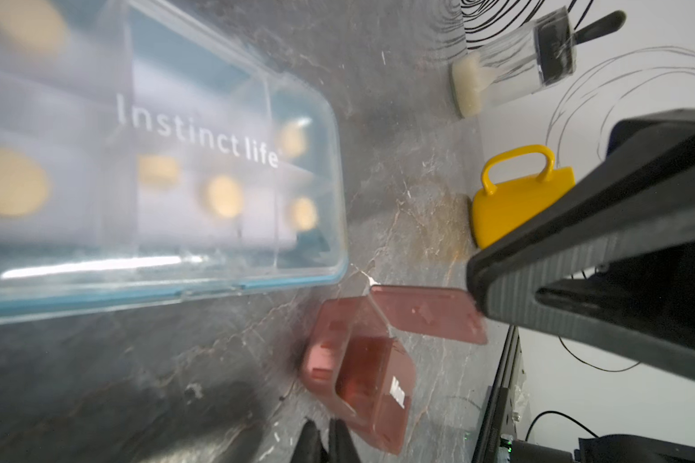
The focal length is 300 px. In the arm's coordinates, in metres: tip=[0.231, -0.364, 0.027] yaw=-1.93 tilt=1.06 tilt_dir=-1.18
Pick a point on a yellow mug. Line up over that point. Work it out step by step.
Yellow mug: at (510, 200)
Going straight down, the gripper lands at: (280, 417)
Offset right in the image: about 0.292 m
Offset up in the image: about 0.148 m
Image right, in the arm's axes = (cos(yaw), sin(yaw)) = (cos(-1.93), sin(-1.93)) = (-0.352, -0.936)
Image up, in the arm's axes = (-sin(yaw), cos(yaw)) = (0.936, -0.352)
Move = offset right * image right + offset up * image up = 0.292 * (-0.352, -0.936) + 0.148 * (0.936, -0.352) = (0.036, -0.325) m
Goal = tip + move = (0.231, -0.364) + (0.036, -0.325) = (0.267, -0.689) m
Length of the move = sqrt(0.036^2 + (-0.325)^2) = 0.327 m
Lined up already (within 0.02 m)? 0.327 >= 0.02, so no
